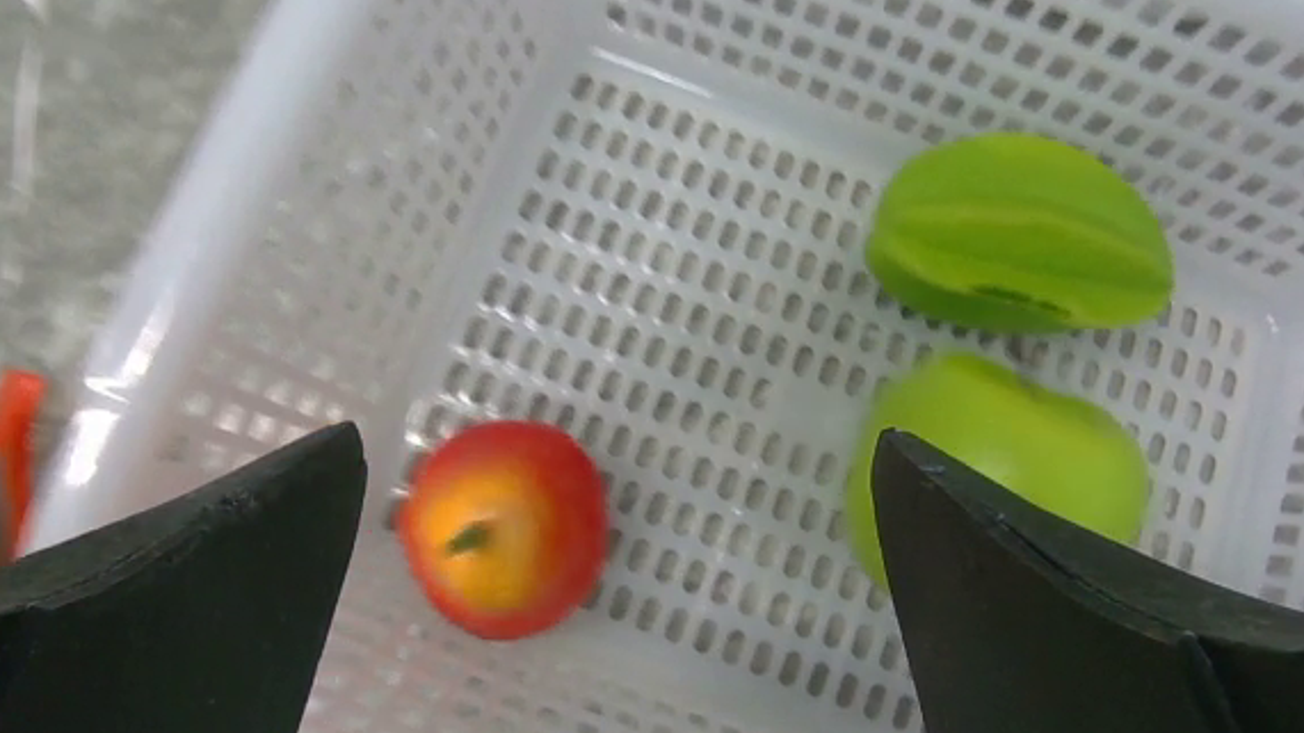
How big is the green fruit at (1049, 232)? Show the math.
Real span ≈ 8.4 cm
Opposite edges: (873, 232), (1161, 232)
Span in pixels = 1161 - 873 = 288 px
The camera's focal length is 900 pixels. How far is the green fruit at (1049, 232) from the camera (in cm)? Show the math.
Distance = focal length × real span / span in pixels = 900 × 8.4 / 288 = 26.2 cm
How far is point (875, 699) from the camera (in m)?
0.280
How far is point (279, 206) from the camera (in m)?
0.210
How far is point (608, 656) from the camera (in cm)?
28.1
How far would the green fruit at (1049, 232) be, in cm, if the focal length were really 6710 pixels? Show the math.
Distance = focal length × real span / span in pixels = 6710 × 8.4 / 288 = 195.7 cm
